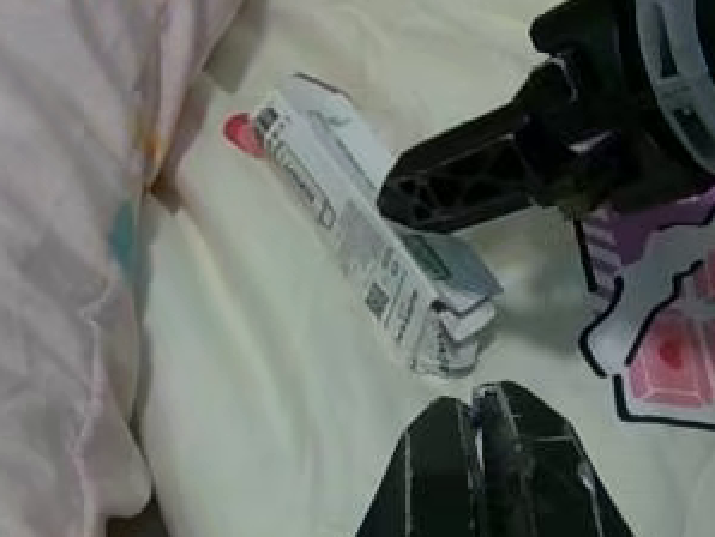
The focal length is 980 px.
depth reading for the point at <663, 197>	25.2 centimetres.
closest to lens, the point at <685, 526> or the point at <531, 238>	The point at <685, 526>.
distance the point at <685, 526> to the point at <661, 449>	2.2 centimetres.
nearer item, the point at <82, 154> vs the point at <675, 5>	The point at <675, 5>.
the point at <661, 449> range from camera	27.1 centimetres.
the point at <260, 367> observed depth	29.6 centimetres.
